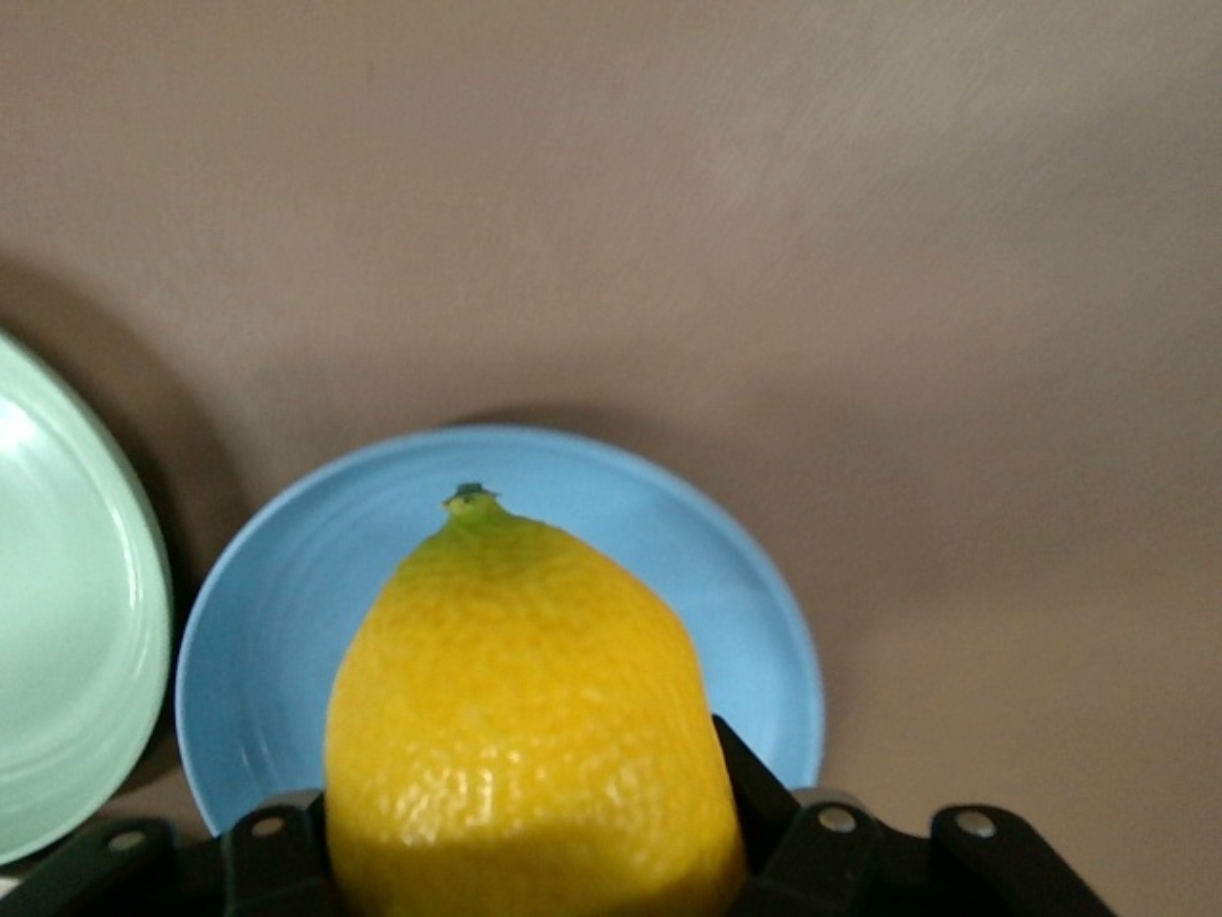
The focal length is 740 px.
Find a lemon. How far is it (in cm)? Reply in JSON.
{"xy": [524, 755], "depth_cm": 9.2}
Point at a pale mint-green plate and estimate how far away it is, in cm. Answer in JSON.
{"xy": [83, 553], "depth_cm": 22.8}
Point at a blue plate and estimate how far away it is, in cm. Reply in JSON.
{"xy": [287, 597], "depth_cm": 22.7}
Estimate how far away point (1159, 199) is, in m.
0.214
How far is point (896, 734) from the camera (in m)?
0.258
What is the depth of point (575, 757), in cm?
9.3
